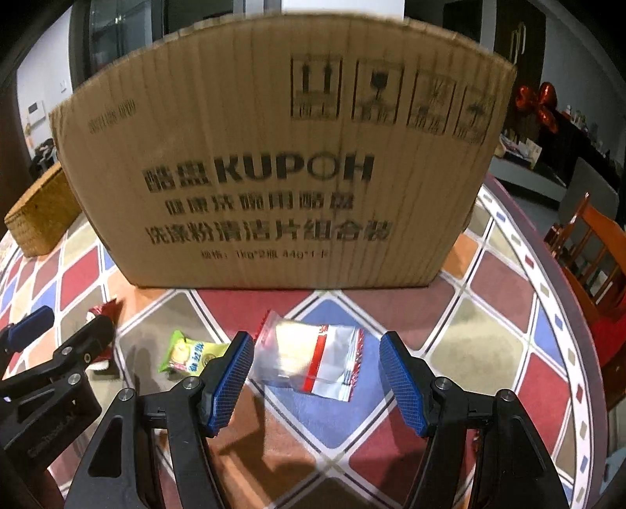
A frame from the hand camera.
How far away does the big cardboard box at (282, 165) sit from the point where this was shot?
0.088 m
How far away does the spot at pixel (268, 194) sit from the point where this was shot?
0.098 m
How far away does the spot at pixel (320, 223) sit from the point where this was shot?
0.113 m
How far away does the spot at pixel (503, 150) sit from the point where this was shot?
1.387 m
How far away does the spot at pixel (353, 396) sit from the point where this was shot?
0.116 m
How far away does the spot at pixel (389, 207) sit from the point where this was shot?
0.105 m
